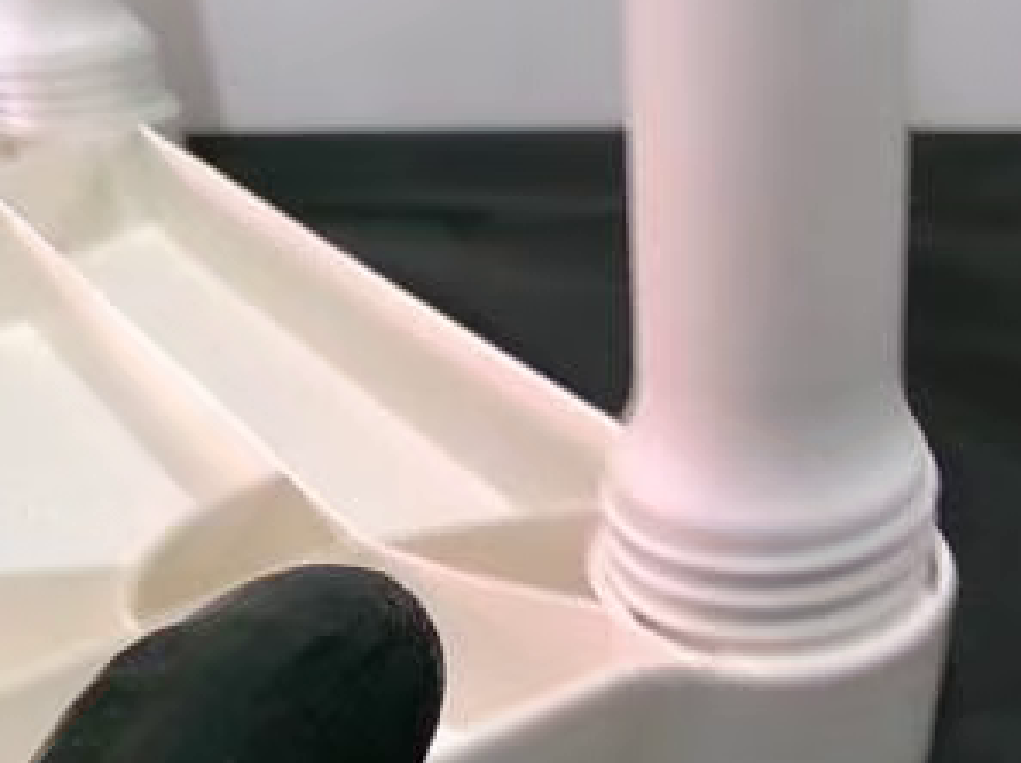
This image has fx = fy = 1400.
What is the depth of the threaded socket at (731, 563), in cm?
20.8
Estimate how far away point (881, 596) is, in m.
0.20
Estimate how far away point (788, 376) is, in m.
0.19
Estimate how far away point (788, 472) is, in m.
0.20
